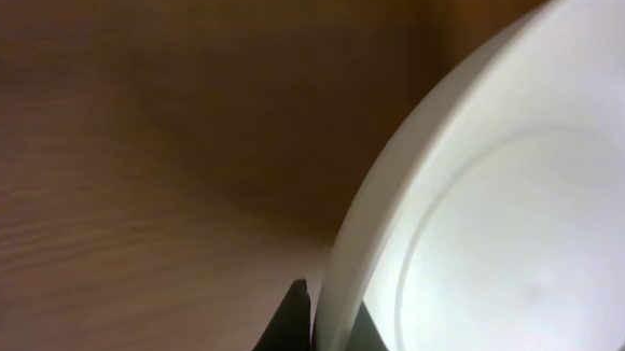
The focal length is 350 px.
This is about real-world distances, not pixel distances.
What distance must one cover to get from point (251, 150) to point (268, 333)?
5.60 inches

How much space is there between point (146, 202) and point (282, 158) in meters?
0.078

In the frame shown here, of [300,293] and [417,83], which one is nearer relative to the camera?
[300,293]

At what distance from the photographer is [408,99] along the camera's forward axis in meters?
0.225

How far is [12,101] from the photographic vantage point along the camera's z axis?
0.168m

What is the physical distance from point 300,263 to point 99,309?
0.109m

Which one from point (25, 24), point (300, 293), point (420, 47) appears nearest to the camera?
point (300, 293)

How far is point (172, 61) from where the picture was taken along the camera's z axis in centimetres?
18.7

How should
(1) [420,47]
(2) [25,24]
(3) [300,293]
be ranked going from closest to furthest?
(3) [300,293] < (2) [25,24] < (1) [420,47]

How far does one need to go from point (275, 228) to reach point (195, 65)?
10.2 centimetres

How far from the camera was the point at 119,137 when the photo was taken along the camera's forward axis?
18.2 centimetres

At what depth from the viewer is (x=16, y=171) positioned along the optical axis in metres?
0.170

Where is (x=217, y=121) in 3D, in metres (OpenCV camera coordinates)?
(-0.053, -0.030, 0.194)

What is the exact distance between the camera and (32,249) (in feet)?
0.570

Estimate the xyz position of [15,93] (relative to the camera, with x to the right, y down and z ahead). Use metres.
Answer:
(-0.145, -0.040, 0.169)

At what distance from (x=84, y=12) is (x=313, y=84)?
12.4 centimetres

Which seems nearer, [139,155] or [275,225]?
[139,155]

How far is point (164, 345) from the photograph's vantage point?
0.630 feet

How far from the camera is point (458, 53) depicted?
0.765 ft

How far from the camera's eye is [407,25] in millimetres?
222

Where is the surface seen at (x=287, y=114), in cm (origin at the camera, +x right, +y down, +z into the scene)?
(-1.5, -3.6, 20.4)

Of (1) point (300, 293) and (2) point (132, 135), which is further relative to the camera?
(2) point (132, 135)

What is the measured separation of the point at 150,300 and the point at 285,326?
0.491ft
